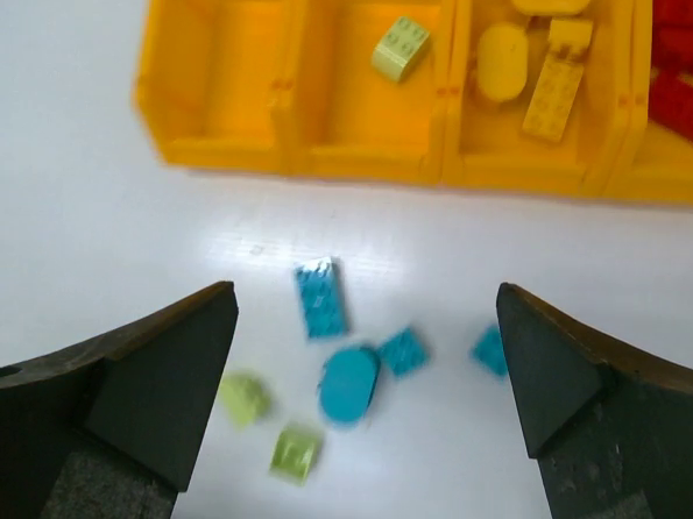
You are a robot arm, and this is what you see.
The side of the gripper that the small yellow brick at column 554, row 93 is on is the right.
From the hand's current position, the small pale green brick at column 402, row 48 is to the right.
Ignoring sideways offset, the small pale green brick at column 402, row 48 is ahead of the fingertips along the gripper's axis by 0.278 m.
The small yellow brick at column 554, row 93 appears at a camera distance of 0.357 m.
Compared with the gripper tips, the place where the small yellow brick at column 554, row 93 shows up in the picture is higher.
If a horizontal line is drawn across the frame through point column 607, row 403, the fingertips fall above it.
